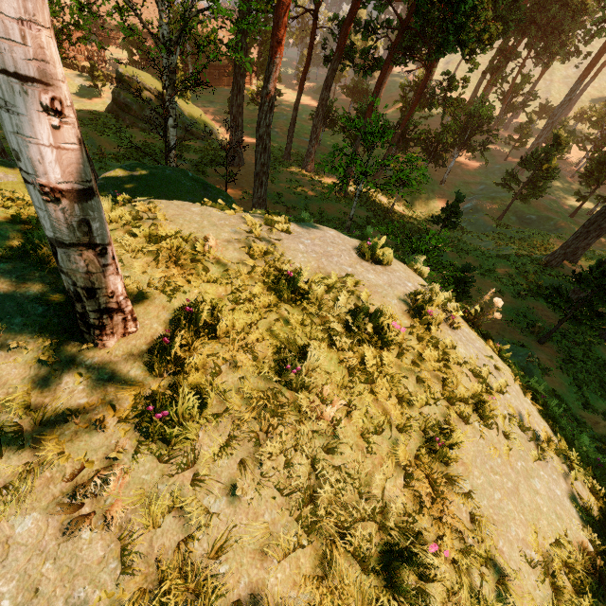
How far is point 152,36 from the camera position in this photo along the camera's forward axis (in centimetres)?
1620

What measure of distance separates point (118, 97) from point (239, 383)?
3650cm

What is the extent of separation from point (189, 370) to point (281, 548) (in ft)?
5.71

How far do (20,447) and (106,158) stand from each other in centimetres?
2794

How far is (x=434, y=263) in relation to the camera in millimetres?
21016

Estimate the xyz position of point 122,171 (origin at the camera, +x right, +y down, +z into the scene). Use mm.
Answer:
(-4856, -3530, 8156)

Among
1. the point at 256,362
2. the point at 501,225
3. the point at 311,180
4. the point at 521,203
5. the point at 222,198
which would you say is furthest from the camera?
the point at 521,203

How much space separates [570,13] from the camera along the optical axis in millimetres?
35531

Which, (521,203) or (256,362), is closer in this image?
(256,362)

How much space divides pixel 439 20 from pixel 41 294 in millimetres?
28448

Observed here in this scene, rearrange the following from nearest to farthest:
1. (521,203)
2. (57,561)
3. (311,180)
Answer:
(57,561) → (311,180) → (521,203)

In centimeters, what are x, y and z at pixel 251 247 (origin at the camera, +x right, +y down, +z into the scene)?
(-82, -88, 479)

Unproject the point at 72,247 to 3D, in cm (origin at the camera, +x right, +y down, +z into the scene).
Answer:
(-177, -43, 233)

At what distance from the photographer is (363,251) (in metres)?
5.50

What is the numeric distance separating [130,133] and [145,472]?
33.3 metres

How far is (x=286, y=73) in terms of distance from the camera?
6962 cm

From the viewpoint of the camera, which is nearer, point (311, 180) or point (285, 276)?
point (285, 276)

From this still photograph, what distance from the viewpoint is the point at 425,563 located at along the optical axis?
264cm

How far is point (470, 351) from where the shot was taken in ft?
16.2

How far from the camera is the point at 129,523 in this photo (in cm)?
223

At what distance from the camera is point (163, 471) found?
249 cm

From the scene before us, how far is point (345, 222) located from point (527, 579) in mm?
21409

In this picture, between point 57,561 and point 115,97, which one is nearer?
point 57,561
